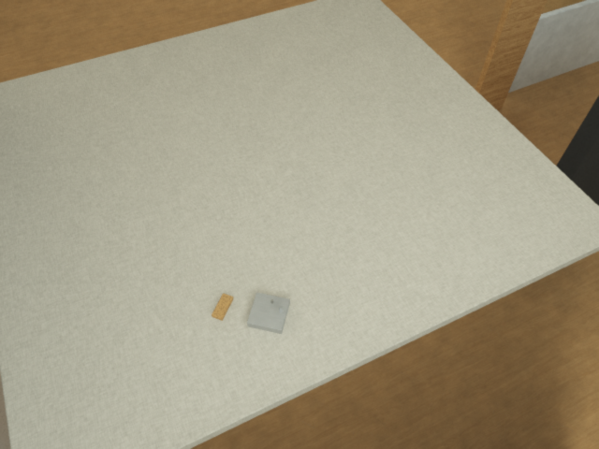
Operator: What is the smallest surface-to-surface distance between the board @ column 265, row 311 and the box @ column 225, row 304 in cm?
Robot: Around 4.3 cm
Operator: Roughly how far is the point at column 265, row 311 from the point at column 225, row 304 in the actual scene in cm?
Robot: Around 8.2 cm
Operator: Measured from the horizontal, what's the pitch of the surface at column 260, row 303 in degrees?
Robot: Around 0°
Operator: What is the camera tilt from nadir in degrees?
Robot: Around 36°
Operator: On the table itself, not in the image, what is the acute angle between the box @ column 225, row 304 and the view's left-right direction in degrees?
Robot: Around 69°
